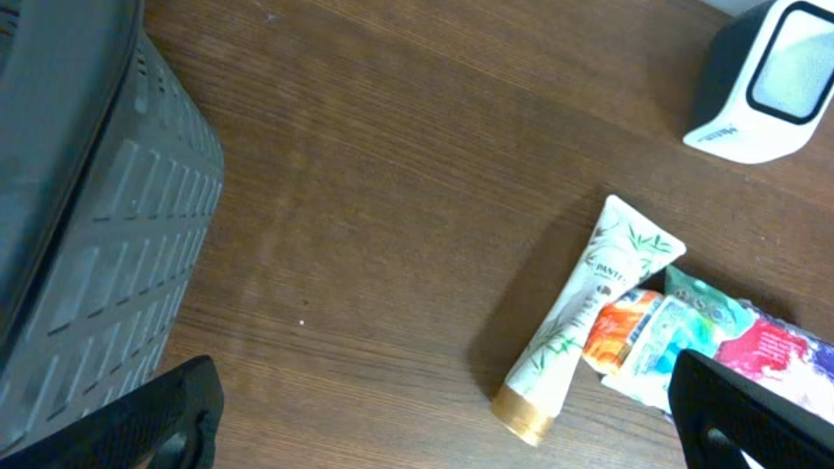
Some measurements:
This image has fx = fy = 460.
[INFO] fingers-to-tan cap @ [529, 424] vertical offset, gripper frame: 23.0 centimeters down
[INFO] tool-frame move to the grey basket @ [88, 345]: 13.2 centimeters to the left, 4.2 centimeters down and 5.7 centimeters forward
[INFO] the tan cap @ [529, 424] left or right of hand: Right
